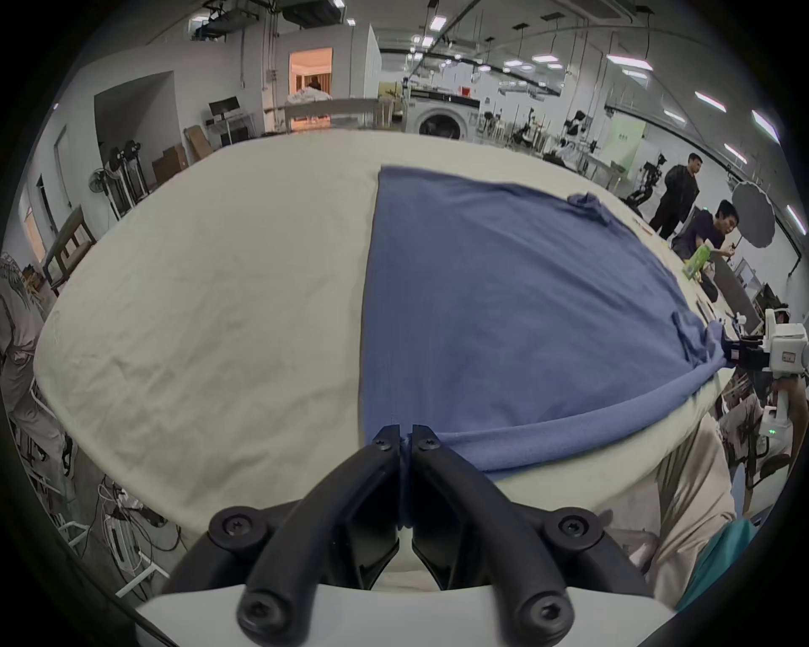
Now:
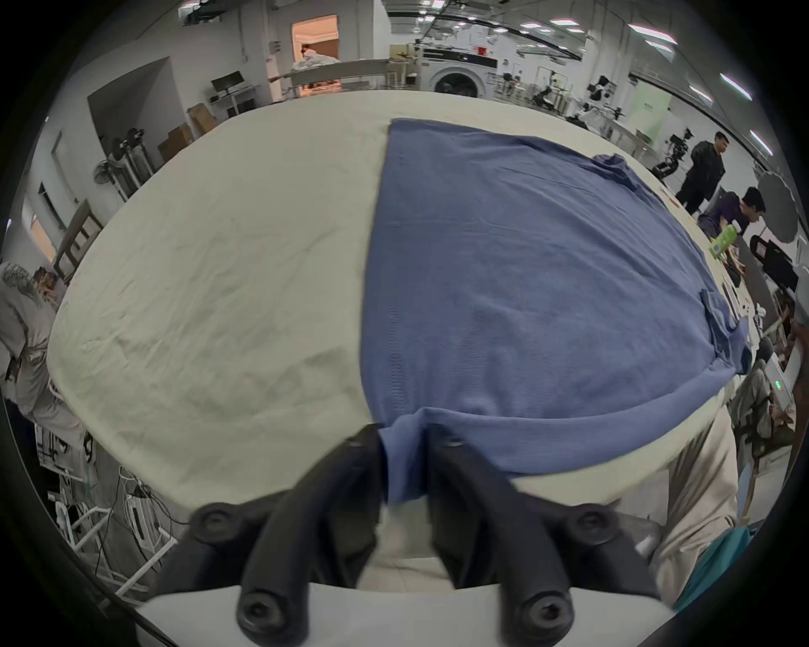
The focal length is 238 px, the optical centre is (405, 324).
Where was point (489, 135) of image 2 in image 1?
[471, 184]
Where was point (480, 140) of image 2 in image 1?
[463, 189]
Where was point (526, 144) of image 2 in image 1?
[505, 190]
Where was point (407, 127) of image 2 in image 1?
[396, 174]
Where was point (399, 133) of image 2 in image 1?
[388, 181]
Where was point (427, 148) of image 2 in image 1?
[414, 197]
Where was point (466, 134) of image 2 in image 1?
[450, 182]
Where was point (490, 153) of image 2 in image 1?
[471, 202]
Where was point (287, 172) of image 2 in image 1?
[284, 214]
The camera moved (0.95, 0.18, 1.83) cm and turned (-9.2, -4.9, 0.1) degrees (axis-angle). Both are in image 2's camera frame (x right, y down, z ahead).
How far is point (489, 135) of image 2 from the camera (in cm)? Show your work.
Same point in image 1: (471, 184)
Lens distortion: too large to triangulate
Estimated depth ≈ 29.3 cm
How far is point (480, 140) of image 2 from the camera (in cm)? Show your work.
Same point in image 1: (463, 189)
Lens distortion: too large to triangulate
Estimated depth ≈ 28.7 cm
